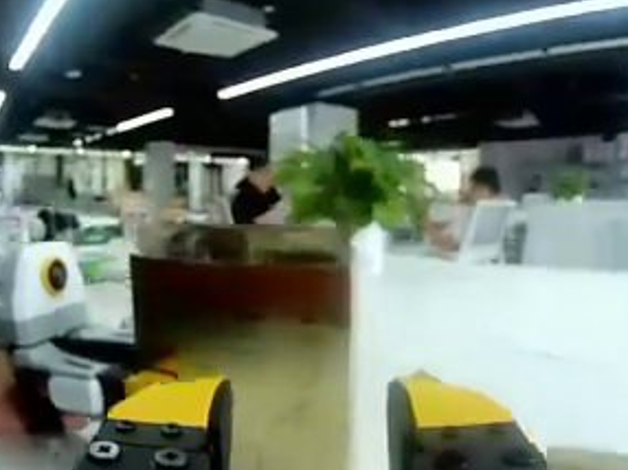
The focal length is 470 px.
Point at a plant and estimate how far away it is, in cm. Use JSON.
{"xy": [356, 183], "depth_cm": 95.3}
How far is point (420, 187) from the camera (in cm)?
100.0
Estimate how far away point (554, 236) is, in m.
1.16
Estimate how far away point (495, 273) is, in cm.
99.0
